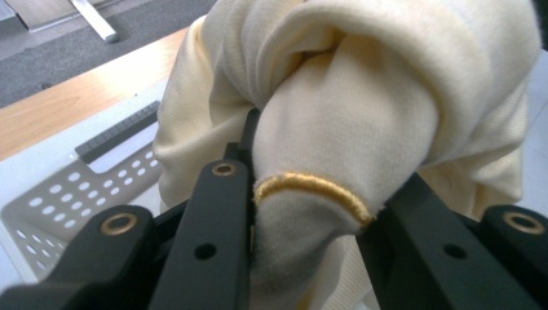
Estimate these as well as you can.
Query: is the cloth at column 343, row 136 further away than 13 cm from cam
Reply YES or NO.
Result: NO
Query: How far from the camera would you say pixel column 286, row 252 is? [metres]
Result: About 0.070 m from the camera.
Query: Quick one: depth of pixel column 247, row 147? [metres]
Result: It's roughly 0.087 m from the lens.
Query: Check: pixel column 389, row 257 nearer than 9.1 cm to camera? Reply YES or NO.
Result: YES
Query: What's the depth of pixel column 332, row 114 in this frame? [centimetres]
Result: It's about 6.5 cm away.
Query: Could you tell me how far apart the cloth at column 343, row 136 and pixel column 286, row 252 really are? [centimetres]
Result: It's about 3.2 cm.
